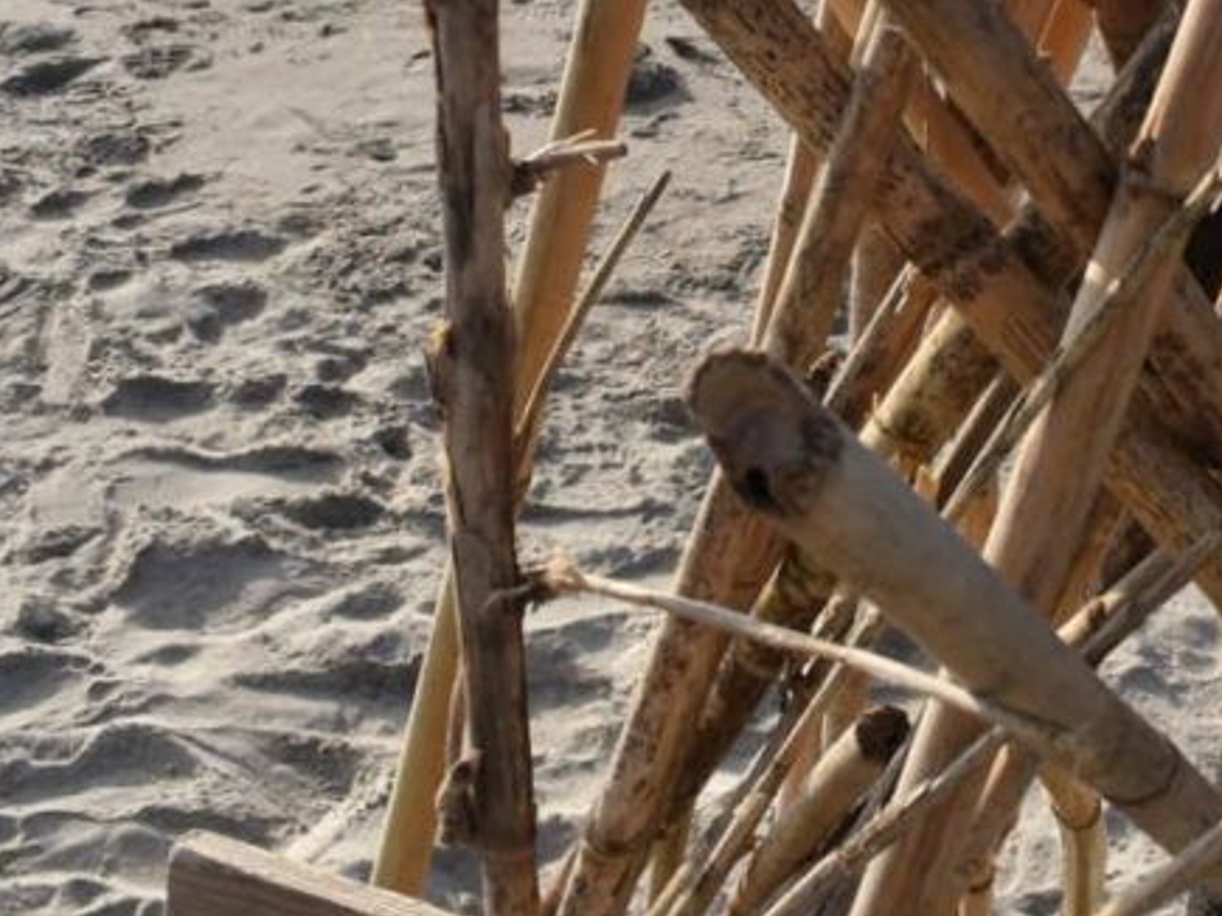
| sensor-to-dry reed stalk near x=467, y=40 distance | 94.4 cm. |
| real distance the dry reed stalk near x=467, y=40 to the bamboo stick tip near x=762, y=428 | 19.2 cm. |
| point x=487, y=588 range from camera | 98.2 cm. |
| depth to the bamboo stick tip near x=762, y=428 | 78.5 cm. |
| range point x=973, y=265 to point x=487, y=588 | 15.1 cm. |
